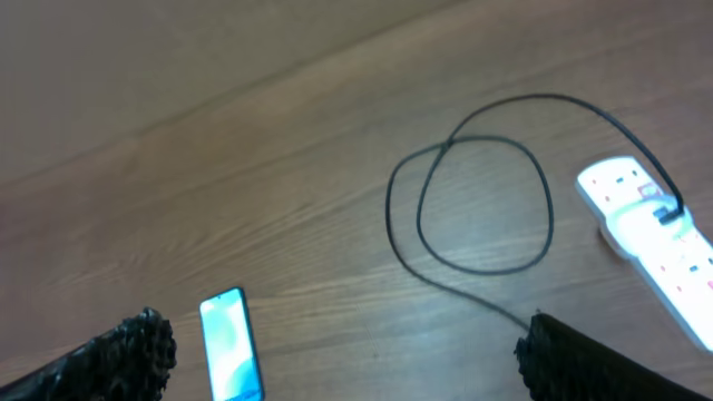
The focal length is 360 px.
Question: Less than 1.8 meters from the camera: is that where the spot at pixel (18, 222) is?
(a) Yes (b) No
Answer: (a)

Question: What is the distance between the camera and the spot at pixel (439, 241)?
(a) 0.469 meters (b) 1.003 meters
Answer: (a)

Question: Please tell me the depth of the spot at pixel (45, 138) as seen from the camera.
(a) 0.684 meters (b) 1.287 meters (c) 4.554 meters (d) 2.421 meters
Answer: (a)

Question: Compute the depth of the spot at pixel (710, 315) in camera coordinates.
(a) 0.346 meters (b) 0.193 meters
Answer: (a)

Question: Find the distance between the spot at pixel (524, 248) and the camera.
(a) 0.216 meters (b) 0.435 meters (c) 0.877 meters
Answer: (b)

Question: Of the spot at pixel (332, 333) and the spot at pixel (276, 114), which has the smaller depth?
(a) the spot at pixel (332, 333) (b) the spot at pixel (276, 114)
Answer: (a)

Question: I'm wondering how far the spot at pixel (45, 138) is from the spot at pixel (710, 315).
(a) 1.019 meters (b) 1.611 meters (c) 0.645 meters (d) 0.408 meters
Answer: (a)

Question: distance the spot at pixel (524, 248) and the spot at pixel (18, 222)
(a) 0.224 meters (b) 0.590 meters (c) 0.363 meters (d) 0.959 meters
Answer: (d)

